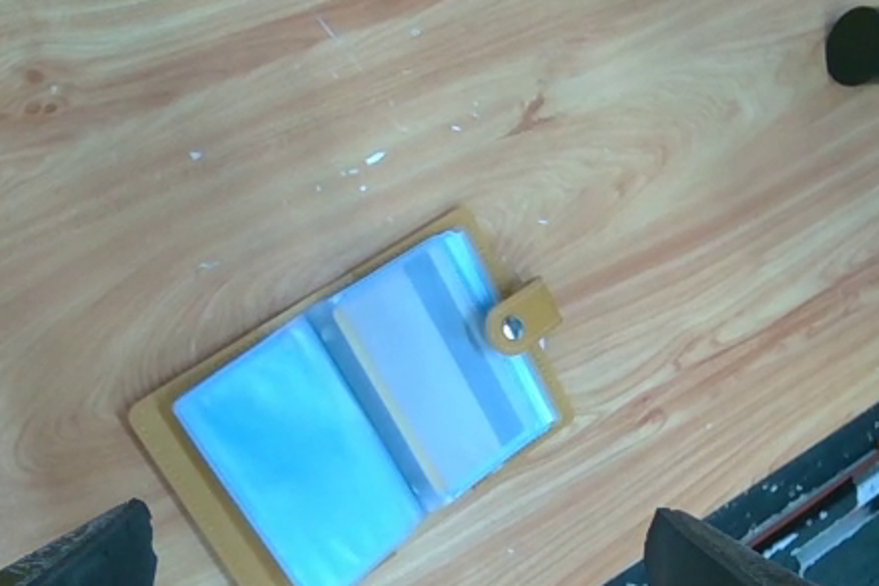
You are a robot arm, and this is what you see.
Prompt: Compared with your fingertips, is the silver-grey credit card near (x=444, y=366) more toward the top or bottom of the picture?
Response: top

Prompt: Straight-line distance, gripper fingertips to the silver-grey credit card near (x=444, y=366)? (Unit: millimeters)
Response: 202 mm

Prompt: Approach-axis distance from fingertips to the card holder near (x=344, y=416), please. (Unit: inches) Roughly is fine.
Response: 5 in

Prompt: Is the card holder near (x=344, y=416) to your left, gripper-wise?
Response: yes

